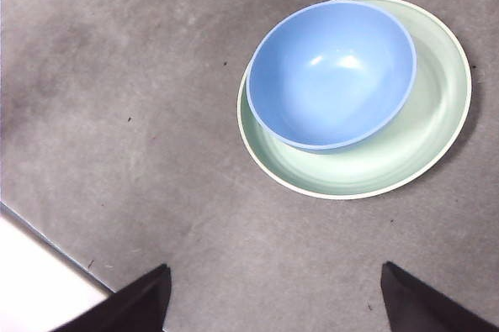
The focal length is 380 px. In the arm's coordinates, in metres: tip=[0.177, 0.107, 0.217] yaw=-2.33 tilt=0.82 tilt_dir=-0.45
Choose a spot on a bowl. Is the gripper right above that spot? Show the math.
Bowl: at (332, 72)
Going straight down, the gripper lands at: (353, 317)
Offset right in the picture ≈ -0.002 m
Offset up in the picture ≈ 0.231 m
Picture right, in the arm's axes = (cos(yaw), sin(yaw)) = (cos(-2.33), sin(-2.33)) = (-0.688, -0.725)
Picture up, in the arm's axes = (-sin(yaw), cos(yaw)) = (0.725, -0.688)
Move = offset right · picture right + offset up · picture up = -0.002 · (-0.688, -0.725) + 0.231 · (0.725, -0.688) = (0.169, -0.157) m
Goal = tip + move = (0.177, 0.107) + (0.169, -0.157) = (0.346, -0.050) m
Distance to move = √(0.169² + (-0.157)²) = 0.231 m
Lined up (within 0.02 m)? 0.231 ≥ 0.02, so no
